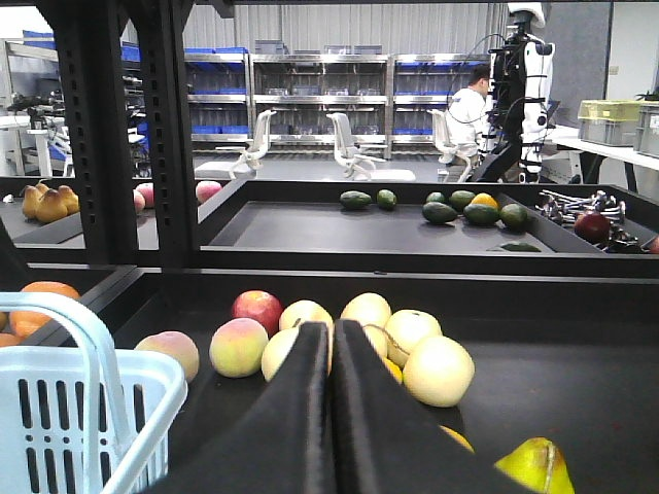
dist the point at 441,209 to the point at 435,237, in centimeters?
around 13.4 centimeters
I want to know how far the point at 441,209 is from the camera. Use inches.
around 54.1 inches
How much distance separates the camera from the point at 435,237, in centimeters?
around 127.0 centimeters
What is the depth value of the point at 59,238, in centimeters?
around 124.3 centimeters
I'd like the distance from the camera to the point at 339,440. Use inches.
around 3.8 inches
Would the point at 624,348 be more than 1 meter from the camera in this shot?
no
